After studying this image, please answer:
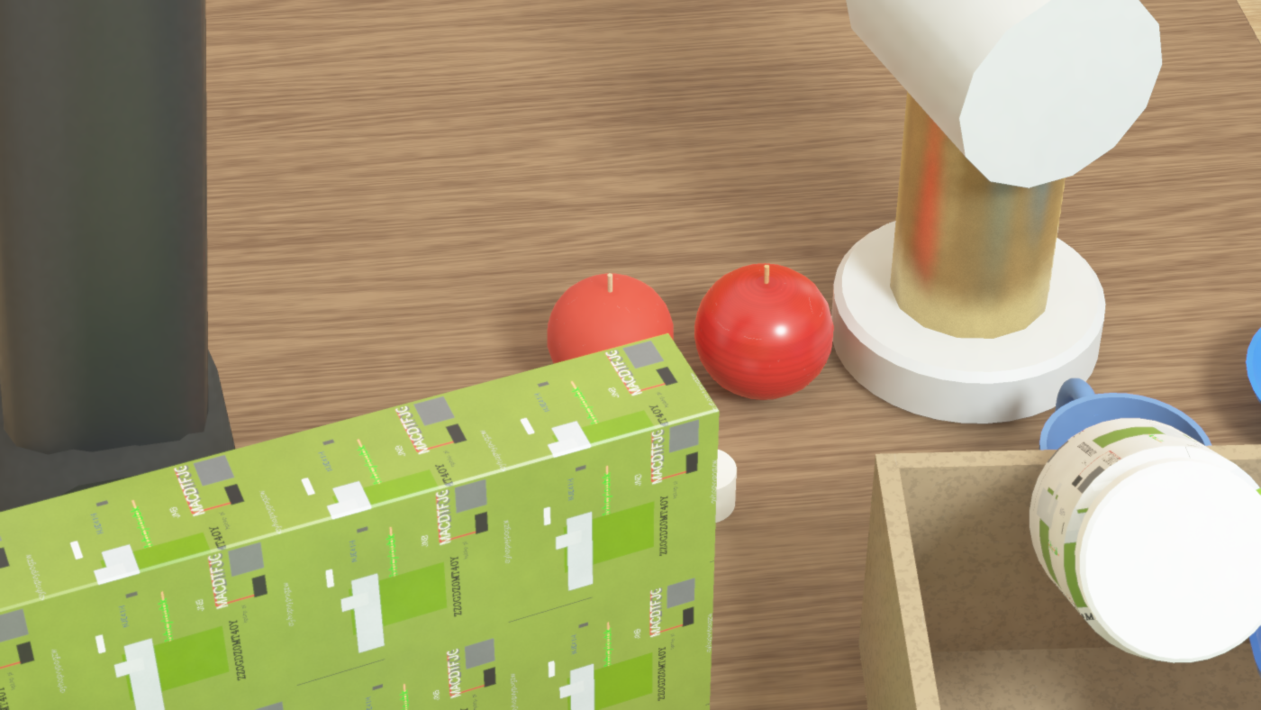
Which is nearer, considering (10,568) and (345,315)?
(10,568)

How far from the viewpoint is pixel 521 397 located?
3.227ft

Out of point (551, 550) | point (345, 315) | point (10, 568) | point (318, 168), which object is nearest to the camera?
point (10, 568)

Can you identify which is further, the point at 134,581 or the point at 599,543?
the point at 599,543

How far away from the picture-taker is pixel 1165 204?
4.629 feet

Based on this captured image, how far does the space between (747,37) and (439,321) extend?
321 millimetres

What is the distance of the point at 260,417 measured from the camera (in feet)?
4.18

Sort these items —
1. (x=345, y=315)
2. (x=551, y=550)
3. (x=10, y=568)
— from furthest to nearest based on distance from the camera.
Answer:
(x=345, y=315) > (x=551, y=550) > (x=10, y=568)

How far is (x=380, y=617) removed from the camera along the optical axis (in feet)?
3.20

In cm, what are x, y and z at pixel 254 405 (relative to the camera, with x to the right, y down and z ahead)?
(-19.2, 2.6, 128.2)

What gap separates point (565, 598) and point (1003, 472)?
0.668 ft

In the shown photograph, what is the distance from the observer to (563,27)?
154.6 cm

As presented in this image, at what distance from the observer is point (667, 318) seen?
1267 millimetres

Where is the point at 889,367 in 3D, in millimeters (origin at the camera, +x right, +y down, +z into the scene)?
(131, 6, 1264)

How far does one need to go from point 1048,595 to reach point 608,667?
0.21 metres

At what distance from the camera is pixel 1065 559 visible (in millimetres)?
980

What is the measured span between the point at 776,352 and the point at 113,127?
16.93 inches

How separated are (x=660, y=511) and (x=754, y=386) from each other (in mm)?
262

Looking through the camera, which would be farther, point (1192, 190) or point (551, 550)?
point (1192, 190)

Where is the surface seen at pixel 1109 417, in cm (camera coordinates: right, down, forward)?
(22.6, 3.0, 118.2)

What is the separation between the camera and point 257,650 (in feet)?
3.15

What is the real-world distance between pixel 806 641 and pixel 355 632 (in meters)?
0.26

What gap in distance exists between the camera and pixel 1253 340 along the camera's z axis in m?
1.27
